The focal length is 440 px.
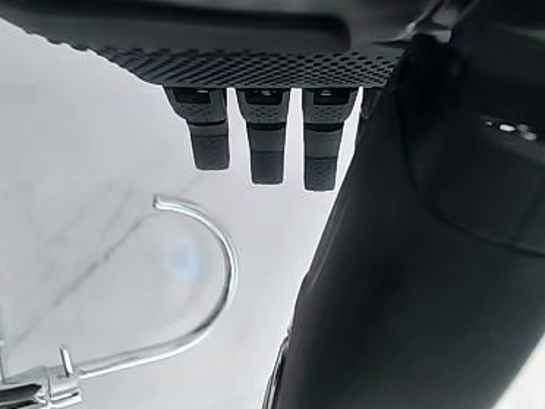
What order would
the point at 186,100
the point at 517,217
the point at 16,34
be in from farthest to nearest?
the point at 16,34 → the point at 186,100 → the point at 517,217

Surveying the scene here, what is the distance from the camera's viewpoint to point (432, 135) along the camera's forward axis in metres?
0.056

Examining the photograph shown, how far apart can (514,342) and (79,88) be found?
2.212 ft

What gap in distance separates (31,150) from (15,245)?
0.420ft

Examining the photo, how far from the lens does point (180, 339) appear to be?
69.8 cm

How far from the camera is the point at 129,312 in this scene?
2.200 feet

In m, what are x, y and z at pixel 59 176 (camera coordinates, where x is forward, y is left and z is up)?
(0.631, 0.293, 0.040)

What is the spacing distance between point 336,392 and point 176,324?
2.139ft

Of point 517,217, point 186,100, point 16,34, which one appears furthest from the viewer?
point 16,34

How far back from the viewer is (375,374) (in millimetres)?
73

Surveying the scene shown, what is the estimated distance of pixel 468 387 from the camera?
0.070m

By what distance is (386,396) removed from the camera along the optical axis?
0.075m

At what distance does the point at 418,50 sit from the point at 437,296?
0.035m

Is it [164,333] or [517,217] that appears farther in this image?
[164,333]

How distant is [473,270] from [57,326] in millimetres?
676

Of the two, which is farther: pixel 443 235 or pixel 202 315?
pixel 202 315

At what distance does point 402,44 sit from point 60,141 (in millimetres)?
637

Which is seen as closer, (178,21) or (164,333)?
(178,21)

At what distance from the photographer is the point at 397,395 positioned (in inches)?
2.91

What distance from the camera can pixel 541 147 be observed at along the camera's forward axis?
0.052m

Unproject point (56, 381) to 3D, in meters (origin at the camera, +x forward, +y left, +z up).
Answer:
(0.523, 0.237, -0.195)

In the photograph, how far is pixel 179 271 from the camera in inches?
27.30

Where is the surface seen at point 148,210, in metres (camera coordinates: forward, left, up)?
(0.674, 0.182, -0.008)
